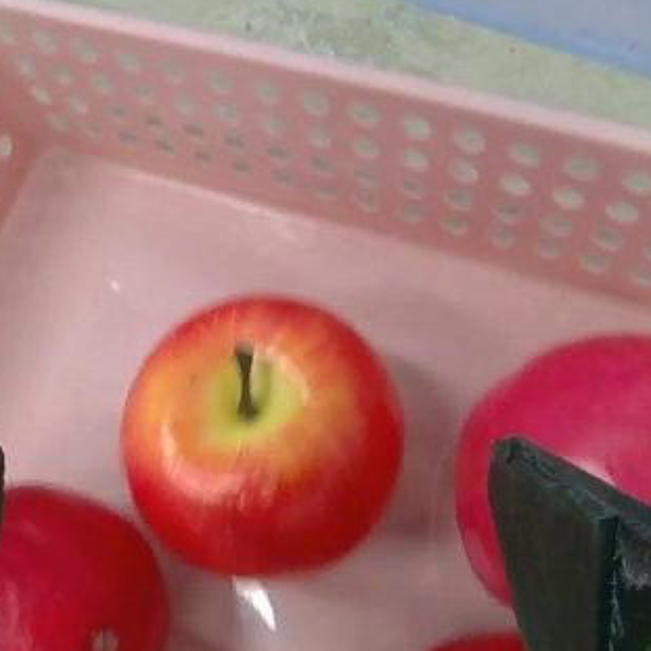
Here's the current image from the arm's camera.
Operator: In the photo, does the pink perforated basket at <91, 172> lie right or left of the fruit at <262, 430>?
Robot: left
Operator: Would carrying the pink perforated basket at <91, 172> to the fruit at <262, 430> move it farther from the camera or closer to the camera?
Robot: closer
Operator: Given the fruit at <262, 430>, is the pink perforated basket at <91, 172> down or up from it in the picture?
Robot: up
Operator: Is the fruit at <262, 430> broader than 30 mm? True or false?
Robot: True
